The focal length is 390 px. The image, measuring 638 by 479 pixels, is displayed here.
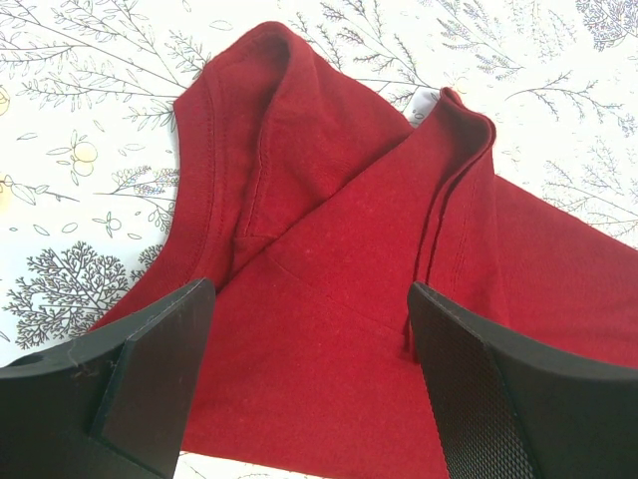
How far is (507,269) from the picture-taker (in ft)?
0.876

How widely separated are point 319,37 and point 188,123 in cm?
8.7

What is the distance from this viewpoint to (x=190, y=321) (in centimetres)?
12.3

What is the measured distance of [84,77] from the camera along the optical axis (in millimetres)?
182

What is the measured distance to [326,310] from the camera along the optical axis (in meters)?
0.222

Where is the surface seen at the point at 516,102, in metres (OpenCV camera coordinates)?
(0.138, -0.095, 0.261)

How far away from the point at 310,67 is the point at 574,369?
170 mm

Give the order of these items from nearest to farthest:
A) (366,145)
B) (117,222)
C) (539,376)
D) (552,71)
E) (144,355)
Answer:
(539,376) < (144,355) < (117,222) < (366,145) < (552,71)

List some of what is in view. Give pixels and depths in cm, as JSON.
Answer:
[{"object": "small white label", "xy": [424, 103], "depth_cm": 23.9}]

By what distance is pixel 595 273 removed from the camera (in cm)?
29.3

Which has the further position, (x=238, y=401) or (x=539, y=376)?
(x=238, y=401)

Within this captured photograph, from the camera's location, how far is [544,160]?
274 millimetres

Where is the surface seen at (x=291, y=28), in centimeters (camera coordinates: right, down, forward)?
(-1.1, -11.5, 20.9)

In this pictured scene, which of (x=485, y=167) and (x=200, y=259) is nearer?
(x=200, y=259)

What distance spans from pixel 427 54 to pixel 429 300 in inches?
6.94

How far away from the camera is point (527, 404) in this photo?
0.224 feet

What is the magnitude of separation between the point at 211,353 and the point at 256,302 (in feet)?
0.115

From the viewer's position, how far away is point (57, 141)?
182 millimetres
